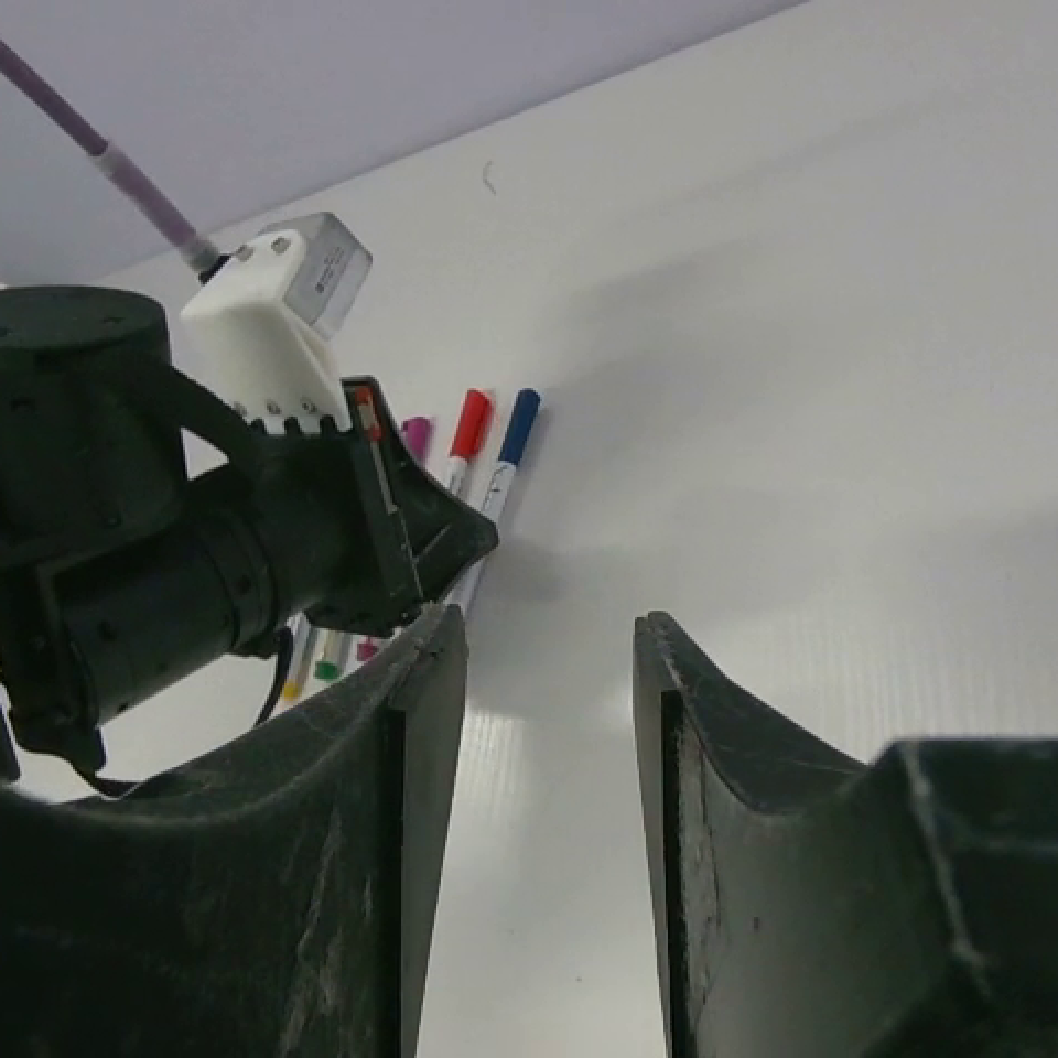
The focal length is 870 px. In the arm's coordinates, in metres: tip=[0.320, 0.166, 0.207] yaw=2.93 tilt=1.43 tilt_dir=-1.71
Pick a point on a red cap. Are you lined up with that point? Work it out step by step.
Red cap: pixel (474, 417)
Going straight down, the gripper lands at: (841, 825)
Error right in the image ≈ -0.159 m
Error up in the image ≈ 0.222 m
Image right, in the arm's axes = (cos(yaw), sin(yaw)) = (cos(2.93), sin(2.93)) = (-0.978, 0.210)
Image up, in the arm's axes = (-sin(yaw), cos(yaw)) = (-0.210, -0.978)
Move = error right × image right + error up × image up = -0.159 × (-0.978, 0.210) + 0.222 × (-0.210, -0.978) = (0.109, -0.251) m
Target = tip + move = (0.320, 0.166) + (0.109, -0.251) = (0.429, -0.085) m
Distance to move = √(0.109² + (-0.251)²) = 0.274 m
Lined up (within 0.02 m)? 0.274 ≥ 0.02, so no
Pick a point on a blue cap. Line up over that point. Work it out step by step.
Blue cap: pixel (525, 408)
Going straight down, the gripper lands at: (841, 825)
Error right in the image ≈ -0.127 m
Error up in the image ≈ 0.216 m
Image right, in the arm's axes = (cos(yaw), sin(yaw)) = (cos(2.93), sin(2.93)) = (-0.978, 0.210)
Image up, in the arm's axes = (-sin(yaw), cos(yaw)) = (-0.210, -0.978)
Move = error right × image right + error up × image up = -0.127 × (-0.978, 0.210) + 0.216 × (-0.210, -0.978) = (0.079, -0.238) m
Target = tip + move = (0.320, 0.166) + (0.079, -0.238) = (0.399, -0.072) m
Distance to move = √(0.079² + (-0.238)²) = 0.251 m
Lined up before moving (within 0.02 m)? 0.251 ≥ 0.02, so no
